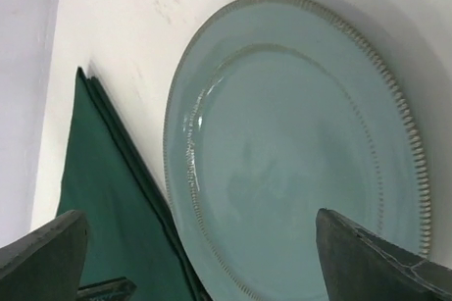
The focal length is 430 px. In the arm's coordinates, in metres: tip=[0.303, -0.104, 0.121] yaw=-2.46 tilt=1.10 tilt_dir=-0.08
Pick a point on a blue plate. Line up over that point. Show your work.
Blue plate: pixel (290, 138)
Spot straight below the gripper: (367, 177)
Offset right in the picture ≈ -0.057 m
Offset up in the picture ≈ 0.011 m
Picture right, in the arm's axes = (cos(yaw), sin(yaw)) = (cos(-2.46), sin(-2.46)) = (-0.777, -0.630)
Picture up, in the arm's axes = (-sin(yaw), cos(yaw)) = (0.630, -0.777)
Move = offset right × picture right + offset up × picture up = -0.057 × (-0.777, -0.630) + 0.011 × (0.630, -0.777) = (0.051, 0.027) m
New position = tip + move = (0.303, -0.104) + (0.051, 0.027) = (0.354, -0.077) m
Length of the move = √(0.051² + 0.027²) = 0.058 m
Already lined up (within 0.02 m)? 0.058 ≥ 0.02, so no
